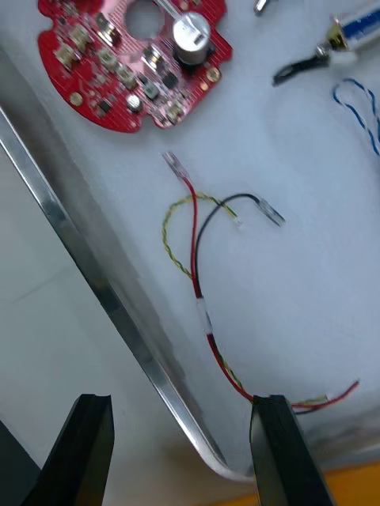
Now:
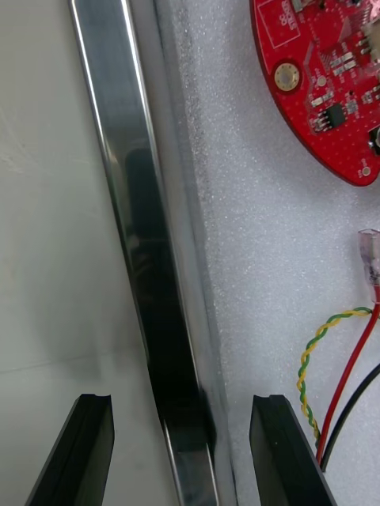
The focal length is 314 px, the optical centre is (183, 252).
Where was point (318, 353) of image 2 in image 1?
[171, 227]
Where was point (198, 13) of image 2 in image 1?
[40, 82]
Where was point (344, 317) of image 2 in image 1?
[179, 204]
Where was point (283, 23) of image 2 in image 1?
[64, 77]
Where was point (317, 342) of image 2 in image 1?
[168, 221]
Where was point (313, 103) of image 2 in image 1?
[92, 104]
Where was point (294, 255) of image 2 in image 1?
[135, 178]
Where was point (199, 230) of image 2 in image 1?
[83, 180]
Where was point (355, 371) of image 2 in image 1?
[199, 233]
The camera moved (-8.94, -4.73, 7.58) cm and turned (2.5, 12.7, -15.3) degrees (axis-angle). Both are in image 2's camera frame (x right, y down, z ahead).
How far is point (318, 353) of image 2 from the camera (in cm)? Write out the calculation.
In image 1: (171, 227)
Lens distortion: small
With the camera's turn undone = (171, 227) rotated by (-2.5, -12.7, 15.3) degrees = (106, 228)
Shift in x = 106 - 318 = -212 px
Pixels from centre = 106 - 183 = -77 px
Depth = (focal length * move right - pixels from centre * move ahead) / shift = (314 * (-8.94) - (-77) * 7.58) / (-212) = (-2807.16 - (-583.66)) / (-212) = -2223.5 / (-212) = 10.5 cm
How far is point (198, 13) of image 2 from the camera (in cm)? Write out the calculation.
In image 1: (40, 82)
Lens distortion: too large to triangulate
Estimated depth: about 7.7 cm
